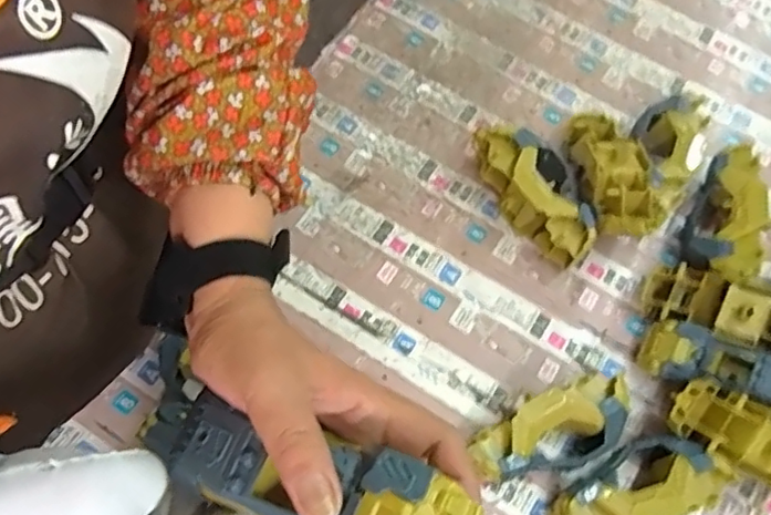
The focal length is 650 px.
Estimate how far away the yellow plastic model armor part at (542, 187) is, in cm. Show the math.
Endpoints: (497, 125), (577, 263)
Physical span ~ 16.8 cm
Span in pixels = sqrt((577 - 497)**2 + (263 - 125)**2) = 160 px
Depth = focal length * physical span / span in pixels = 650 * 16.8 / 160 = 68.2 cm
